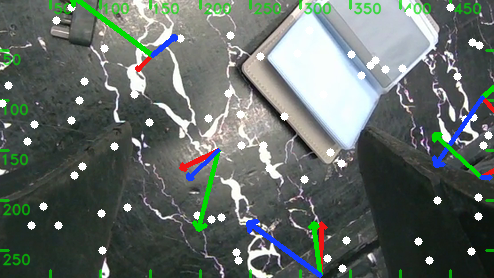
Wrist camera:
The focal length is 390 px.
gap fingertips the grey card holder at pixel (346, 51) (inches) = 7.0
